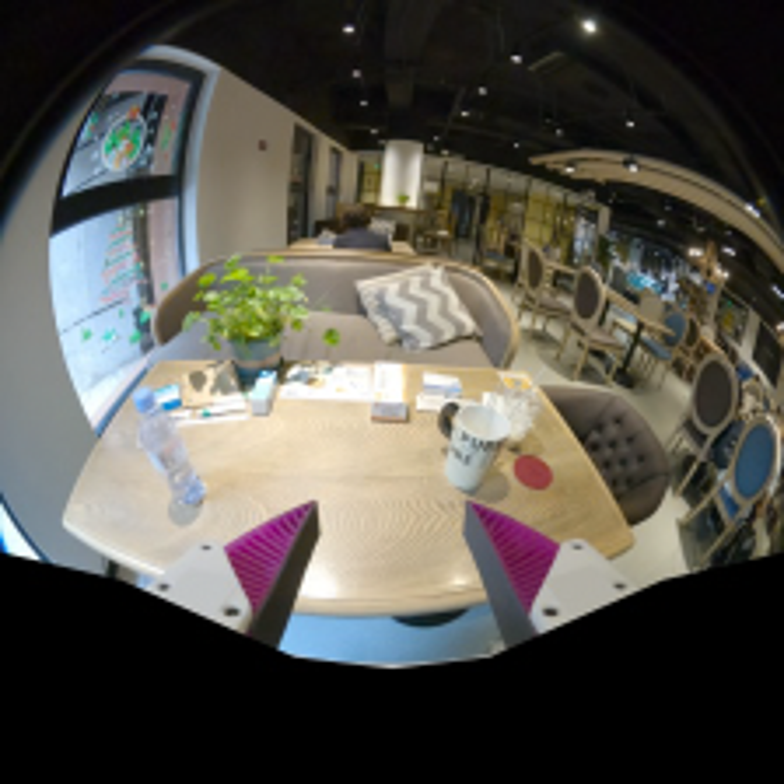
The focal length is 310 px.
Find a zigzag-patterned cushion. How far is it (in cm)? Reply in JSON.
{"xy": [418, 306], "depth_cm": 141.3}
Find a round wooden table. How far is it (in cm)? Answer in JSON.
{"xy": [351, 491], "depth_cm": 48.8}
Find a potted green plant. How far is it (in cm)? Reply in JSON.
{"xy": [253, 309], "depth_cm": 59.6}
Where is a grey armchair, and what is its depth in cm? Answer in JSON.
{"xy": [617, 442], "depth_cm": 85.5}
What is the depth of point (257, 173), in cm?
204.1
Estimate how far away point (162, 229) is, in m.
1.24
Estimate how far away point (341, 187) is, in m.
5.08
